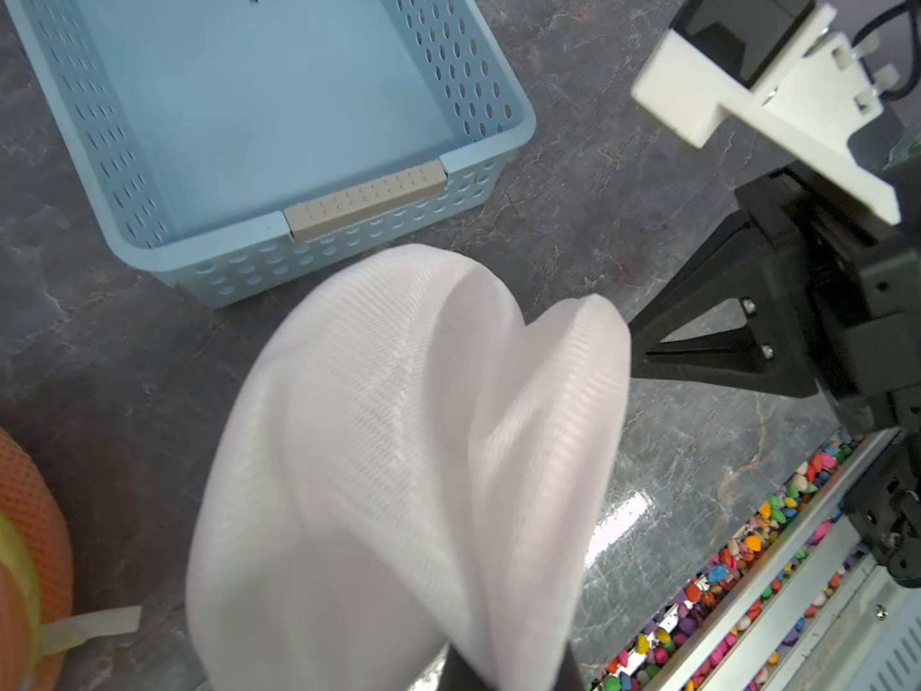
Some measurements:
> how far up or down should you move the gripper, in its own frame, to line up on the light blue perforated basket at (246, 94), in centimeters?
9.9 cm up
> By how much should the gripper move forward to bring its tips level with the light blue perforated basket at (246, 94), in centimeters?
about 26.6 cm
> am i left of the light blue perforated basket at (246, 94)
no
